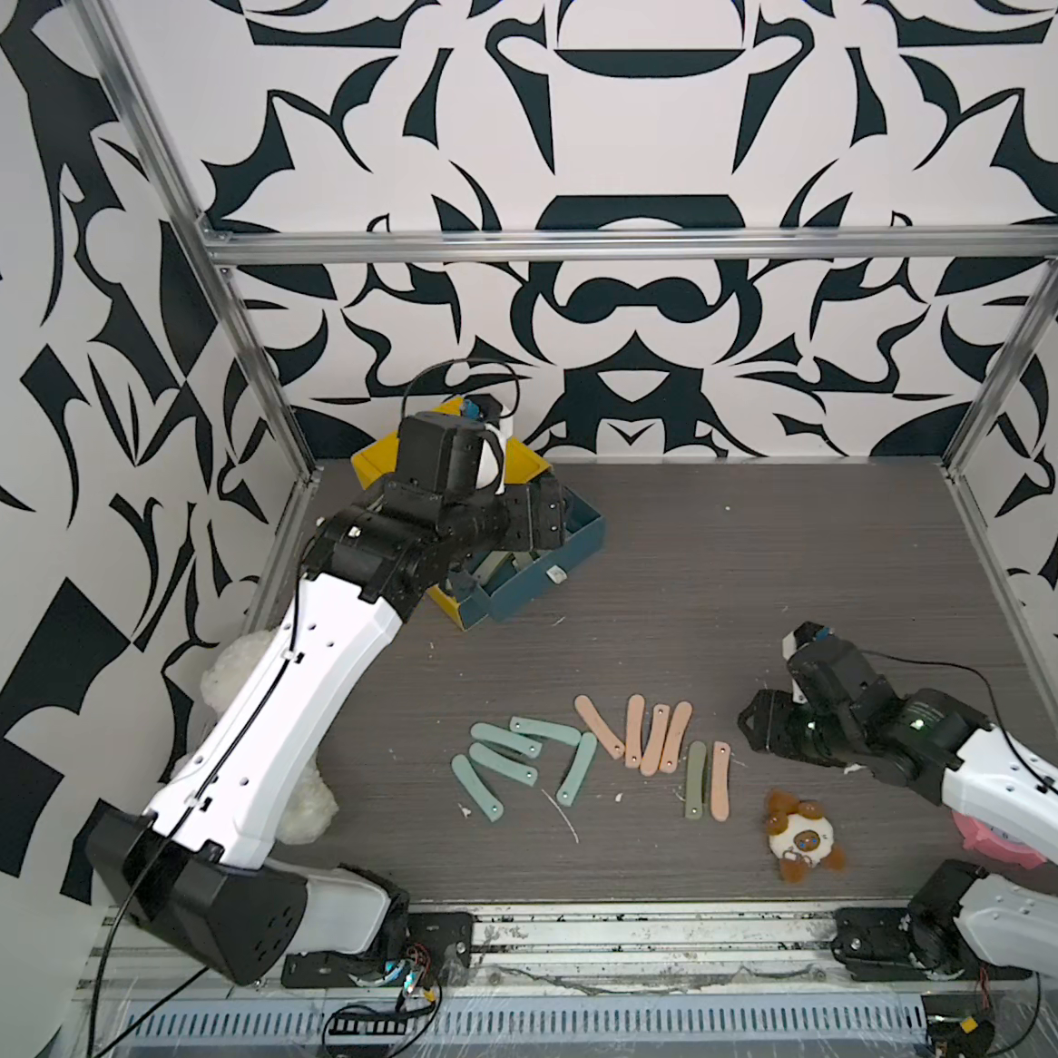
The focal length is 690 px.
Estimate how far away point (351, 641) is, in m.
0.454
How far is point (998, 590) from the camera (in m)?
1.103
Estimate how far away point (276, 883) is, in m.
0.432
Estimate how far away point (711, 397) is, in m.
1.169
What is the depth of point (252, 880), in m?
0.410
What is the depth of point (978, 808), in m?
0.532
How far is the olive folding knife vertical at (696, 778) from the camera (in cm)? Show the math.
Edges: (693, 818), (698, 739)
True span ≈ 9.5 cm
Apparent span = √((698 − 693)² + (818 − 739)²) = 79 px
Distance = focal length × true span ÷ apparent span = 690 × 9.5 ÷ 79 = 83.0 cm
